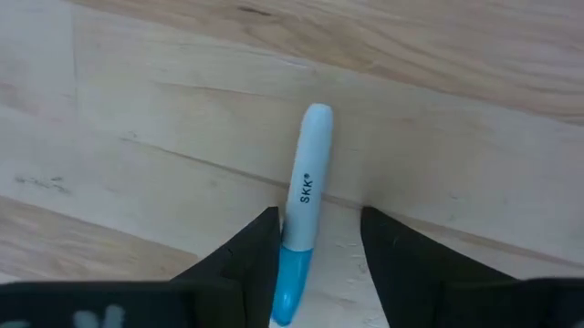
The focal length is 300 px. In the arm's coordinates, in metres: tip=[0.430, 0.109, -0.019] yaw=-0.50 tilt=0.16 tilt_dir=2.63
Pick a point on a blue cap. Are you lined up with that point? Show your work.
Blue cap: pixel (294, 264)
Going straight down, the gripper lands at: (321, 215)
Offset right in the picture: about -0.006 m
Offset up in the picture: about -0.007 m
Picture right, in the arm's axes = (cos(yaw), sin(yaw)) = (cos(-0.50), sin(-0.50)) = (0.878, -0.479)
Picture up, in the arm's axes = (-sin(yaw), cos(yaw)) = (0.479, 0.878)
Move = offset right * picture right + offset up * picture up = -0.006 * (0.878, -0.479) + (-0.007) * (0.479, 0.878) = (-0.009, -0.003) m
Target = tip + move = (0.430, 0.109) + (-0.009, -0.003) = (0.421, 0.106) m
Distance to move = sqrt((-0.009)^2 + (-0.003)^2) = 0.009 m
Lined up (within 0.02 m)? 0.009 < 0.02, so yes
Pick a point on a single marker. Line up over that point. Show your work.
Single marker: pixel (303, 186)
Going straight down, the gripper lands at: (321, 215)
Offset right in the picture: about -0.005 m
Offset up in the picture: about 0.018 m
Picture right, in the arm's axes = (cos(yaw), sin(yaw)) = (cos(-0.50), sin(-0.50)) = (0.878, -0.479)
Picture up, in the arm's axes = (-sin(yaw), cos(yaw)) = (0.479, 0.878)
Move = offset right * picture right + offset up * picture up = -0.005 * (0.878, -0.479) + 0.018 * (0.479, 0.878) = (0.004, 0.018) m
Target = tip + move = (0.430, 0.109) + (0.004, 0.018) = (0.434, 0.127) m
Distance to move = sqrt(0.004^2 + 0.018^2) = 0.018 m
Lined up before the move (within 0.02 m)? 0.018 < 0.02, so yes
